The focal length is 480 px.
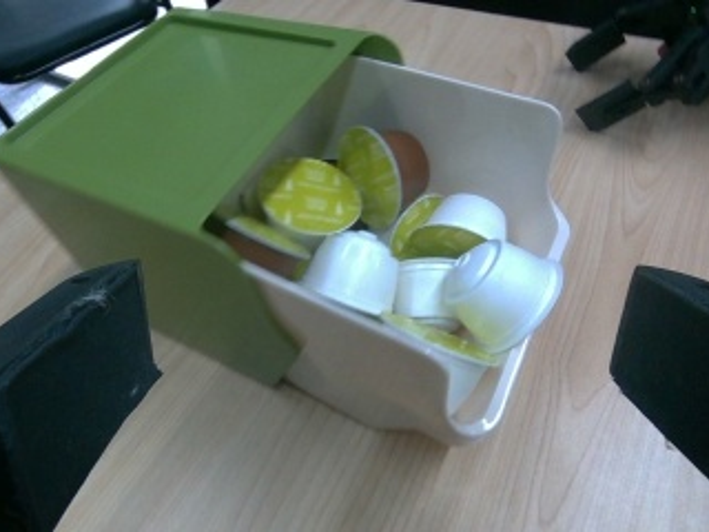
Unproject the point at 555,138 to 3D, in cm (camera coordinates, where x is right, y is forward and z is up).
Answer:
(9.3, 22.6, 5.9)

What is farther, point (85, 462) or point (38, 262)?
point (38, 262)

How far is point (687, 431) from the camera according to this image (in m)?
0.07

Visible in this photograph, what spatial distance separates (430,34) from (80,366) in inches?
19.20

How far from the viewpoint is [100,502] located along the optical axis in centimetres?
23.3

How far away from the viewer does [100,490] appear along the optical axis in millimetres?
236

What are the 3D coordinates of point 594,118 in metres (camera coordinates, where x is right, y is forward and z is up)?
(0.175, 0.355, 0.107)

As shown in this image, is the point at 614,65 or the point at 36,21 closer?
the point at 614,65

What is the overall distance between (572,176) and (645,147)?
62mm

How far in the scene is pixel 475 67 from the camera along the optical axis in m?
0.43

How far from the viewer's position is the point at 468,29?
0.47 meters

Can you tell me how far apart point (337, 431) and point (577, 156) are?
0.843ft

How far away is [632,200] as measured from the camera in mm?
323

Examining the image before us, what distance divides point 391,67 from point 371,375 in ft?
0.49

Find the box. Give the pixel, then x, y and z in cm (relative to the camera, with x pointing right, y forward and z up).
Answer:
(466, 134), at (5.6, 24.3, 6.6)

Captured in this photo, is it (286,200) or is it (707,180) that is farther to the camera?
(707,180)

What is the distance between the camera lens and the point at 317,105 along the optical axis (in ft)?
0.84

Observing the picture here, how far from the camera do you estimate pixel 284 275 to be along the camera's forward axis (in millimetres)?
213
